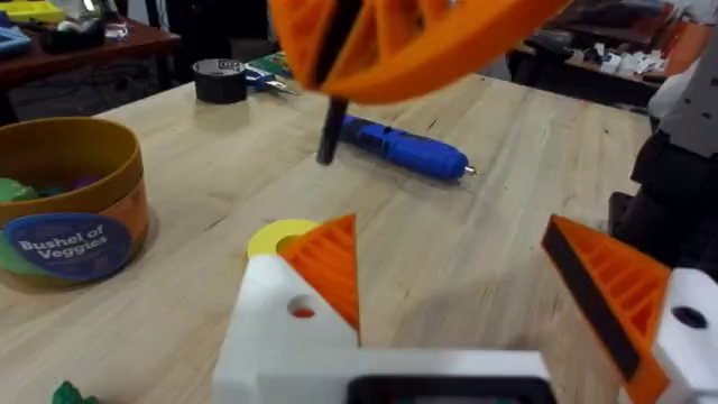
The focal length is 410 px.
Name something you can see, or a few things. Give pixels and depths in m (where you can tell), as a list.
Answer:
- thin black screw [333, 128]
- holder [266, 238]: 0.398 m

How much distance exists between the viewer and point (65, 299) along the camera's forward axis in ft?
1.110

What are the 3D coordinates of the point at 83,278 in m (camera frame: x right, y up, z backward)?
(-0.229, -0.061, -0.343)

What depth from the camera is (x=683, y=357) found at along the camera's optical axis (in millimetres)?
123

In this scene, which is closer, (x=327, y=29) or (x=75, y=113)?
(x=327, y=29)

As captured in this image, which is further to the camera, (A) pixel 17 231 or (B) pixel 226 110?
(B) pixel 226 110

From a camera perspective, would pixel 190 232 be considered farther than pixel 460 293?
Yes

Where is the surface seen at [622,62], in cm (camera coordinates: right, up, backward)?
(99.3, 53.7, -152.3)

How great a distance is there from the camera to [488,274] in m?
0.408

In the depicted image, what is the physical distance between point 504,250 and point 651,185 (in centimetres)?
14.6

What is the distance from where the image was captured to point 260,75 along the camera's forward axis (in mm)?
742

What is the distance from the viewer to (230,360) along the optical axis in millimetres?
116

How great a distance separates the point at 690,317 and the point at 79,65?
137.1cm

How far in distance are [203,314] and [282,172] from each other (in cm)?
23.3

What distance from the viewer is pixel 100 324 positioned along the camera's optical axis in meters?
0.322

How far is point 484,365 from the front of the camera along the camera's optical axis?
10.3 centimetres

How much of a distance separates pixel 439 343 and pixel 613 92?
1.606m

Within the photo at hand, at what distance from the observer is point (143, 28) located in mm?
1354
